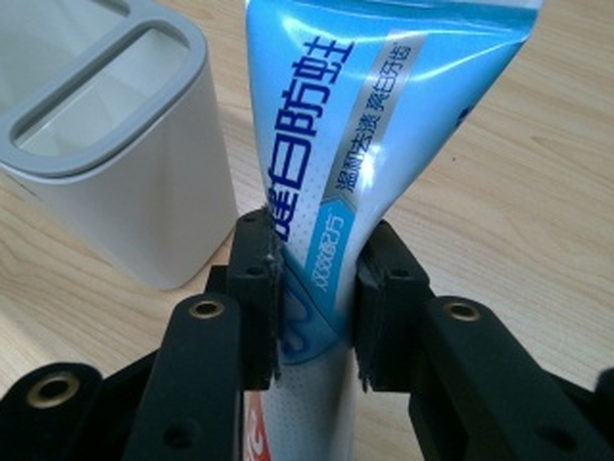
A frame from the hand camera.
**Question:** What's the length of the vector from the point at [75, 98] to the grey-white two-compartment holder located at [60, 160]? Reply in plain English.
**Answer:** That's roughly 33 millimetres.

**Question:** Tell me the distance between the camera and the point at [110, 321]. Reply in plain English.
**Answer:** I'd estimate 207 millimetres.

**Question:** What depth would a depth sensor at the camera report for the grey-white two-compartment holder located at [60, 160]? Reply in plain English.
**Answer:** That's 113 millimetres.

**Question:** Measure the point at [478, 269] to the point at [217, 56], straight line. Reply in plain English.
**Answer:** That's roughly 221 millimetres.

